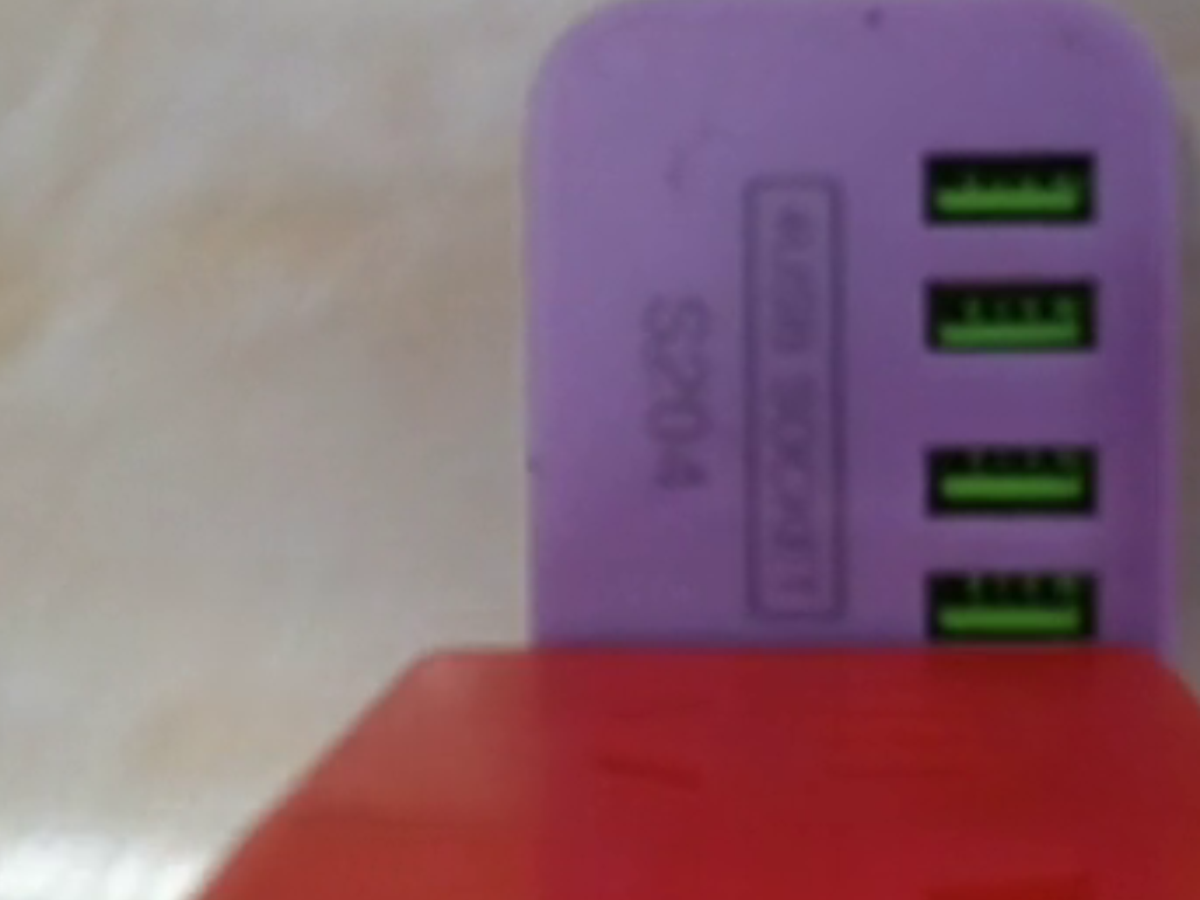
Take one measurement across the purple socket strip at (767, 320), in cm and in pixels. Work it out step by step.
True size ≈ 4.8 cm
Opposite edges: (529, 318), (1172, 326)
Size in the image = sqrt((1172 - 529)^2 + (326 - 318)^2) = 643 px
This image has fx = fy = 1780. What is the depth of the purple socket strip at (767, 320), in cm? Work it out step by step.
Depth = focal length * true size / size in the image = 1780 * 4.8 / 643 = 13.3 cm
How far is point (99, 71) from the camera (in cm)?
16.7
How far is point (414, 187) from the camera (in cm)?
16.6
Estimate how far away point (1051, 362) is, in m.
0.13
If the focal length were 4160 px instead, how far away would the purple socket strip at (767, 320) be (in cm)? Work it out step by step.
Depth = focal length * true size / size in the image = 4160 * 4.8 / 643 = 31.1 cm
